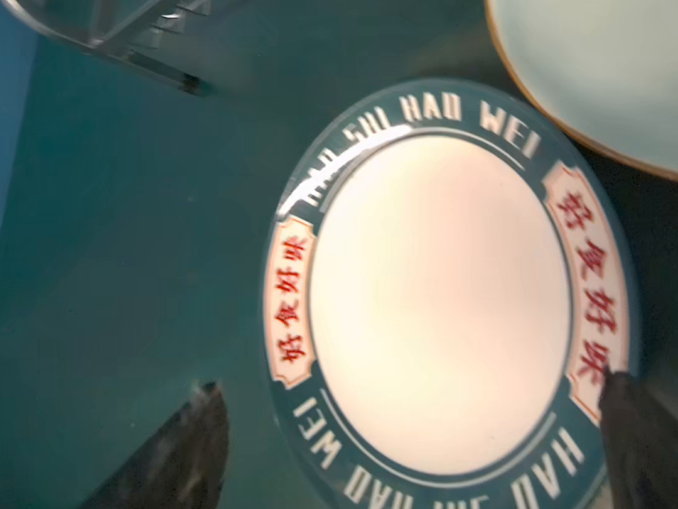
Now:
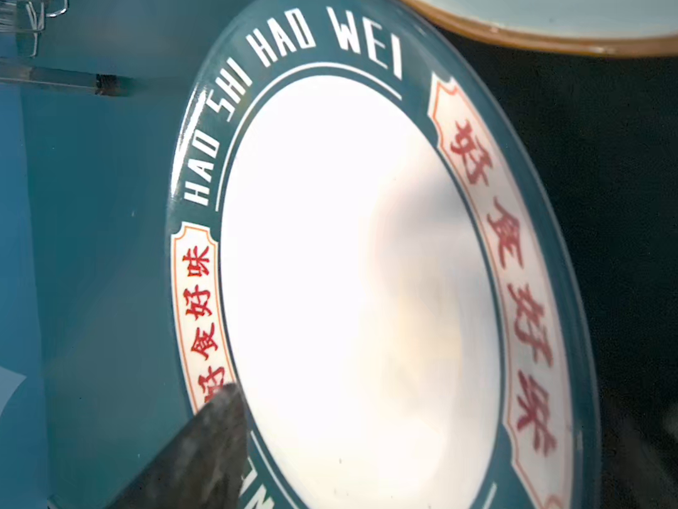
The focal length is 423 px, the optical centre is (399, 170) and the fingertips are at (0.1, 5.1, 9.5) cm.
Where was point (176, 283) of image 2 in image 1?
[272, 261]
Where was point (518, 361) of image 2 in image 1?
[584, 334]
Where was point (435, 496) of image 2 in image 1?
[498, 429]
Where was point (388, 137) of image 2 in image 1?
[504, 190]
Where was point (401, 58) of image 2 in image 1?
[534, 146]
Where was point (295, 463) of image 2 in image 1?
[364, 414]
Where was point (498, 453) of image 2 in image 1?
[558, 393]
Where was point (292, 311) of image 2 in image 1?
[380, 297]
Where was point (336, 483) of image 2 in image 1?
[402, 429]
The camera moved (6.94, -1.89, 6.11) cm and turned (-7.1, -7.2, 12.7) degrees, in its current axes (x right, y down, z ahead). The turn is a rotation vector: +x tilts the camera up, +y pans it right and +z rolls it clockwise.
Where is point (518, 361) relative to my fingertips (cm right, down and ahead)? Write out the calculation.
Same point in image 1: (584, 334)
Lens distortion: small
Without the rotation = (584, 334) rotated by (7.1, 7.2, -12.7) degrees = (671, 234)
Parallax in x = 671 − 518 = 153 px
Pixels from centre = 671 − 399 = 272 px
Depth = (focal length × move right − pixels from centre × move ahead) ÷ parallax = (423 × 6.94 − 272 × 6.11) ÷ 153 = (2935.62 − 1661.92) ÷ 153 = 1273.7 ÷ 153 = 8.3 cm
Right of the camera ≈ 2.3 cm
Down from the camera ≈ 3.5 cm
From the fingertips = (right, down, depth) − fingertips = (2.3, 3.5, 8.3) − (0.1, 5.1, 9.5) = (2.2, -1.6, -1.2) cm
If I closed now, would that point be between the fingertips? no
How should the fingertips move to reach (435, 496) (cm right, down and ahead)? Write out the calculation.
Same point in image 1: (498, 429)
Lens distortion: small
Without the rotation = (498, 429) rotated by (7.1, 7.2, -12.7) degrees = (596, 339)
Parallax in x = 596 − 435 = 161 px
Pixels from centre = 596 − 399 = 197 px
Depth = (focal length × move right − pixels from centre × move ahead) ÷ parallax = (423 × 6.94 − 197 × 6.11) ÷ 161 = (2935.62 − 1203.67) ÷ 161 = 1731.95 ÷ 161 = 10.8 cm
Right of the camera ≈ 0.9 cm
Down from the camera ≈ 7.8 cm
From the fingertips = (right, down, depth) − fingertips = (0.9, 7.8, 10.8) − (0.1, 5.1, 9.5) = (0.8, 2.7, 1.3) cm
If I closed now, would that point be between the fingertips? no
